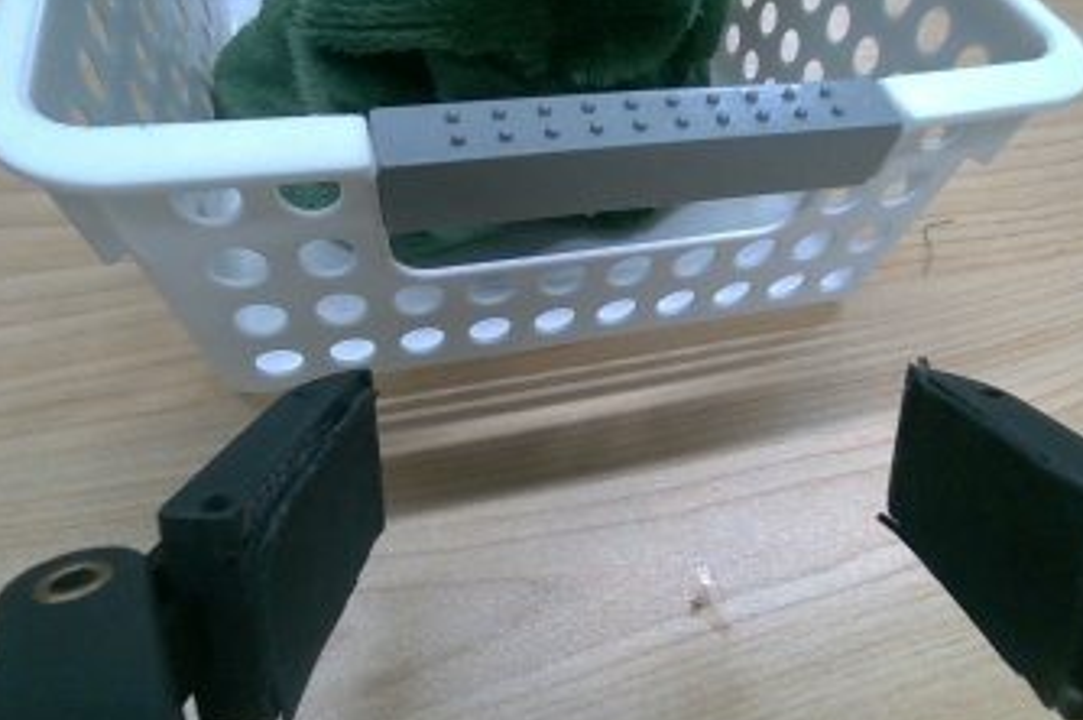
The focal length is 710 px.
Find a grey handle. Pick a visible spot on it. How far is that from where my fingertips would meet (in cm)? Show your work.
Where the fingertips would meet: at (624, 416), depth ≈ 11.4 cm
Grey handle: at (640, 141), depth ≈ 9.9 cm
Forward = object depth - fingertip depth = 9.9 - 11.4 = -1.5 cm
Right of the fingertips ≈ 0.1 cm
Down from the fingertips ≈ -4.0 cm
Straight-line distance = sqrt(forward^2 + right^2 + down^2) = sqrt((-1.5)^2 + 0.1^2 + (-4.0)^2) = 4.3 cm
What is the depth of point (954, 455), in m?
0.085
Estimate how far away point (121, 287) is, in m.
0.167
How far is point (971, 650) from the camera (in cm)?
14.0
